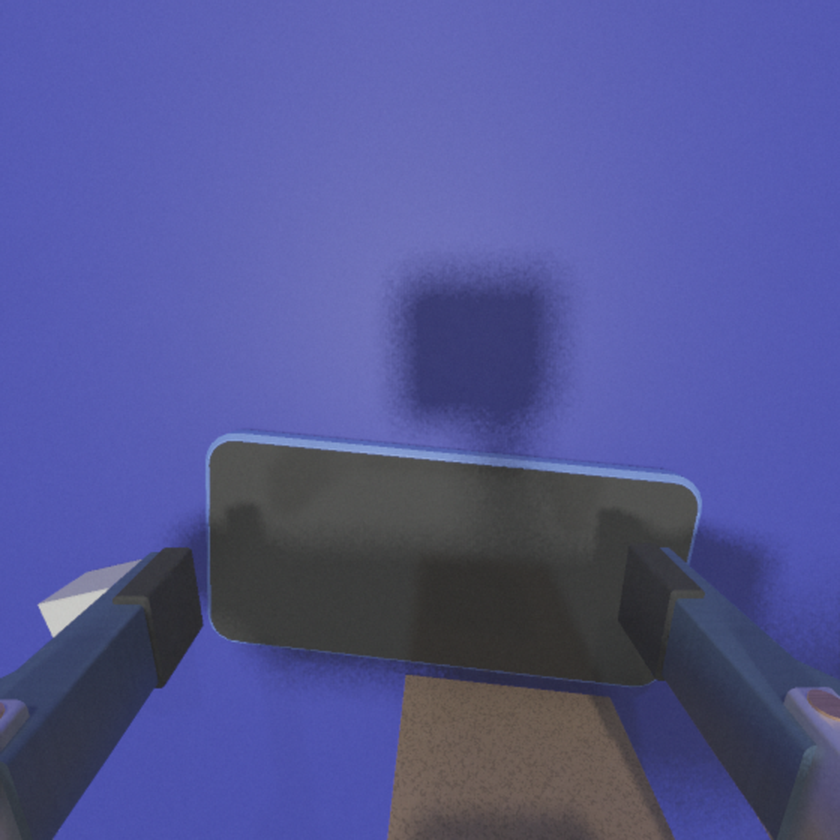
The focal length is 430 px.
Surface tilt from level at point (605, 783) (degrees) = 90°
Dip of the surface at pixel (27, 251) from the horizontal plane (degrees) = 0°
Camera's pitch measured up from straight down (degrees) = 11°
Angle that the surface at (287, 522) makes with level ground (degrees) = 0°
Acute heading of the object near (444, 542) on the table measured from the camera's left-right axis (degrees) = 5°
